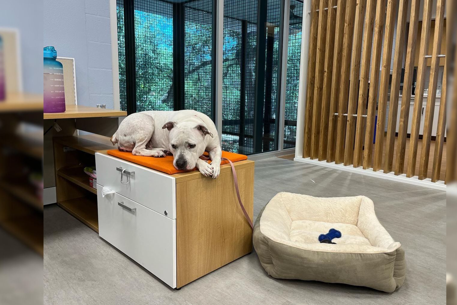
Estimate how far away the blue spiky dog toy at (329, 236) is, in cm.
200.2
